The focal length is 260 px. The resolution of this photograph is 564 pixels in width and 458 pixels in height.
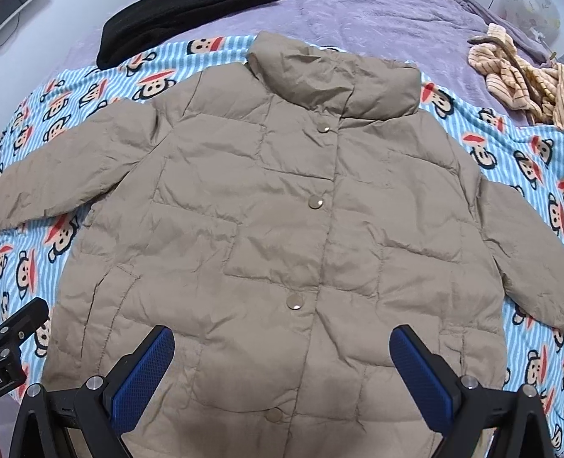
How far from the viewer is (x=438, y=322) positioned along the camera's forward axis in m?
0.210

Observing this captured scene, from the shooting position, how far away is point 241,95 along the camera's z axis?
28.8 centimetres

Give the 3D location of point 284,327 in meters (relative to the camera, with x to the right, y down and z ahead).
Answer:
(0.002, 0.083, 0.205)

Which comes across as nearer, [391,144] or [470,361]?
[470,361]

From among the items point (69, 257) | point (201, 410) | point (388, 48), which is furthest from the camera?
point (388, 48)

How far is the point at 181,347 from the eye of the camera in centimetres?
19.4

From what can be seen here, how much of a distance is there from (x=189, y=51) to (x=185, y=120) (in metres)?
0.212

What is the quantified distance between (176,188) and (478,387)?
0.941 feet

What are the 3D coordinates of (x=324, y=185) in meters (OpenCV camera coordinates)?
(0.045, -0.047, 0.269)

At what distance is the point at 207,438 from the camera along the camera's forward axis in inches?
6.39

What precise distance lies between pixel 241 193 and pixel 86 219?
0.657ft

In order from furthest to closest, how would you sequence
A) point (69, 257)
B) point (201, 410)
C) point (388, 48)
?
point (388, 48), point (69, 257), point (201, 410)

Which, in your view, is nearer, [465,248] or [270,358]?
[270,358]

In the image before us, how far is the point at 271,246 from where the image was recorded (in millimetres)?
236

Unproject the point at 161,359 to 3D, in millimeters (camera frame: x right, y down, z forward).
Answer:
(-52, 55, 90)

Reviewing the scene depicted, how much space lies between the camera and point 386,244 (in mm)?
242

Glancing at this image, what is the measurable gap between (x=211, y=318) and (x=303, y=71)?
29.5 centimetres

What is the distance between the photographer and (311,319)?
212 millimetres

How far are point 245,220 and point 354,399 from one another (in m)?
0.198

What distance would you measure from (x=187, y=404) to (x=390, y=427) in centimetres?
19.0

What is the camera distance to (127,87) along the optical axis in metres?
0.343

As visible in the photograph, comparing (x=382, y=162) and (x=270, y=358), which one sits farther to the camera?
(x=382, y=162)

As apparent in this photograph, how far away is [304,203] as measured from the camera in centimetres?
26.0
